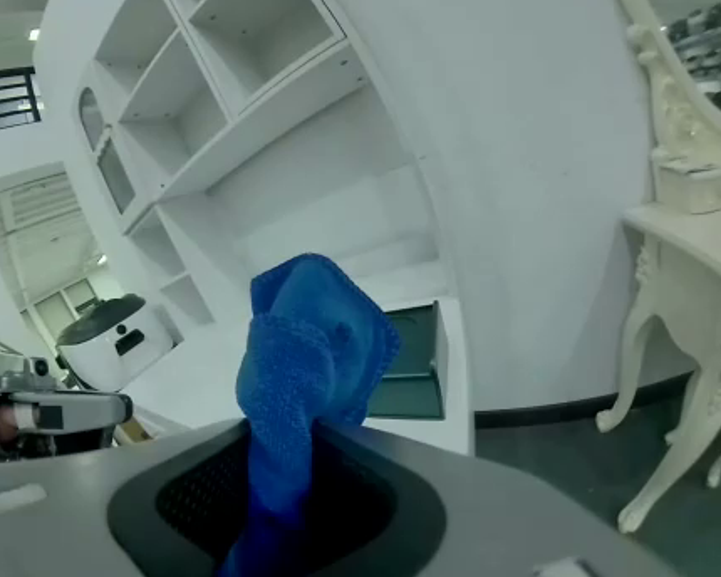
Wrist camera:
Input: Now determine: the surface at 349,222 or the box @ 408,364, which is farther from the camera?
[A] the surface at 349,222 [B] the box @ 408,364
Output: [A]
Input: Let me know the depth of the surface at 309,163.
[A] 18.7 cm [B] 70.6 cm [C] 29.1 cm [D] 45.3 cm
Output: [B]
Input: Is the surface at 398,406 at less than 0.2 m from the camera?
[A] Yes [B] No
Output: [B]
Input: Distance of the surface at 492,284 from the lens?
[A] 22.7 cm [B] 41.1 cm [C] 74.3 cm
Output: [C]
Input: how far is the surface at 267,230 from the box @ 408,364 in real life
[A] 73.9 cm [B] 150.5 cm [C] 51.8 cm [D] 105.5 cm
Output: [A]
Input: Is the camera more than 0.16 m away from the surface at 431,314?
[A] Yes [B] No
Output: [A]
